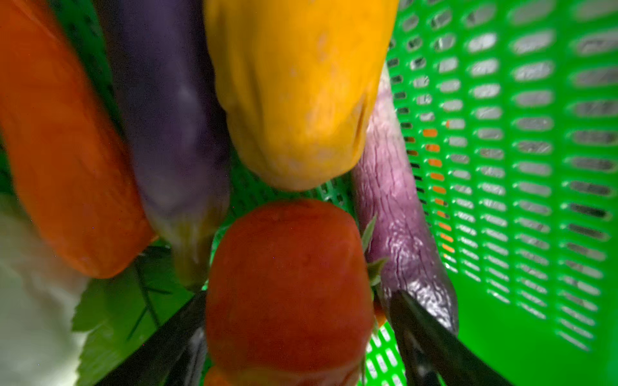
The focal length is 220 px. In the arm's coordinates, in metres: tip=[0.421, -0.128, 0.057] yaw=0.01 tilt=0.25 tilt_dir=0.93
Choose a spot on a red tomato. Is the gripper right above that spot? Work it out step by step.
Red tomato: pixel (287, 267)
Where the gripper would land: (298, 289)
Error right in the picture ~ -0.008 m
Error up in the picture ~ 0.032 m
Picture right, in the arm's axes = (cos(yaw), sin(yaw)) = (cos(0.01), sin(0.01)) = (1.000, 0.010)
Picture up, in the arm's axes = (-sin(yaw), cos(yaw)) = (-0.010, 1.000)
Move = error right * picture right + error up * picture up = -0.008 * (1.000, 0.010) + 0.032 * (-0.010, 1.000) = (-0.008, 0.032) m
Target = tip + move = (0.421, -0.128) + (-0.008, 0.032) = (0.413, -0.096) m
Length of the move = sqrt((-0.008)**2 + 0.032**2) = 0.033 m
Lined up (within 0.02 m)? 0.033 >= 0.02, so no
